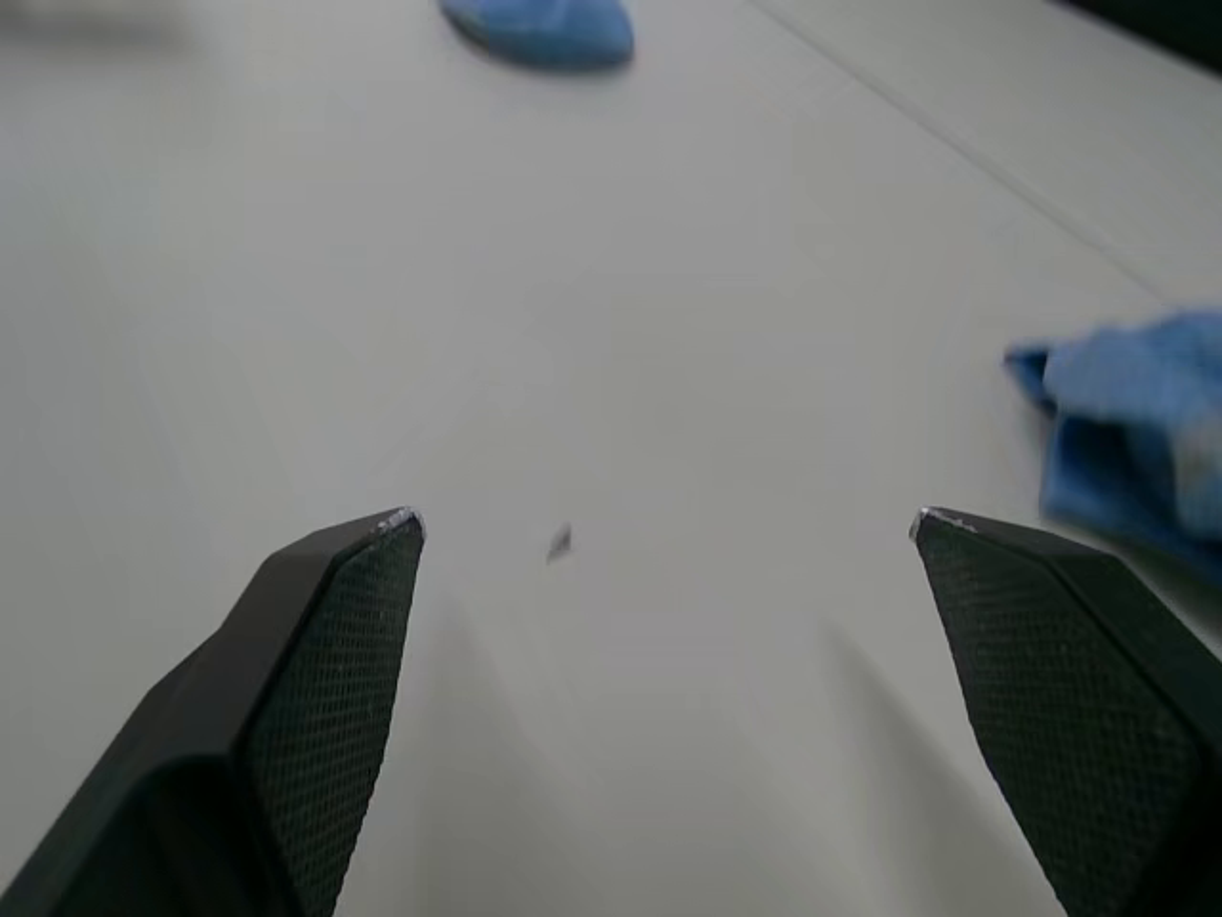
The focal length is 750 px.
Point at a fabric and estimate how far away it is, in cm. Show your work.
Location: (541, 33)
Endpoints: (468, 34), (632, 34)
Apparent size = 632 − 468 = 164 px
Real size ≈ 6.5 cm
Depth = focal length × real size / apparent size = 750 × 6.5 / 164 = 29.7 cm
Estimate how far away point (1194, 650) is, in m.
0.06
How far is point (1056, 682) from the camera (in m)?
0.07
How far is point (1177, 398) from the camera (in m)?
0.17
